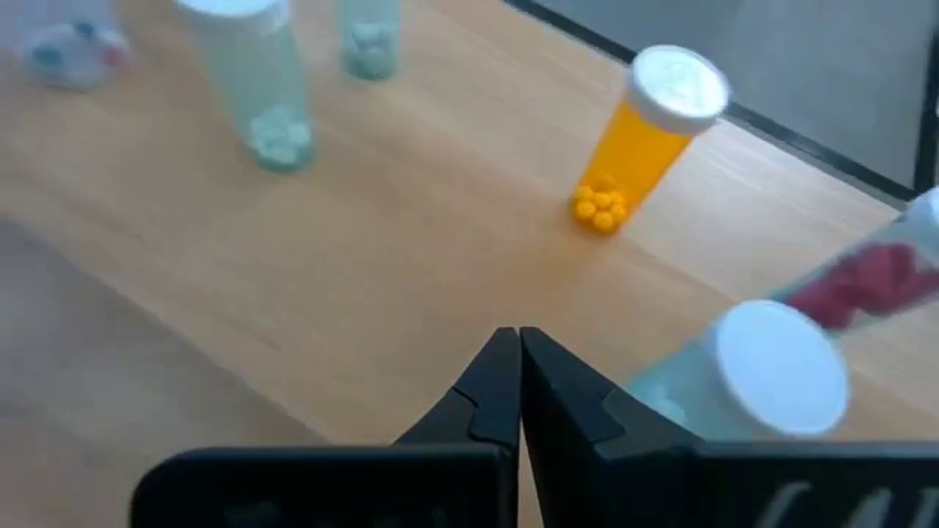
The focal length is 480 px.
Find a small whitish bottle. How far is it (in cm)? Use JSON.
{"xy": [242, 31], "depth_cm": 11.5}
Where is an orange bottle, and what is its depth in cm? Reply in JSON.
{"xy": [677, 97], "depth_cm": 12.0}
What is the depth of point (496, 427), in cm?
6.1
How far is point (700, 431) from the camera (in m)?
0.10
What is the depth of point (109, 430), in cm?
16.2
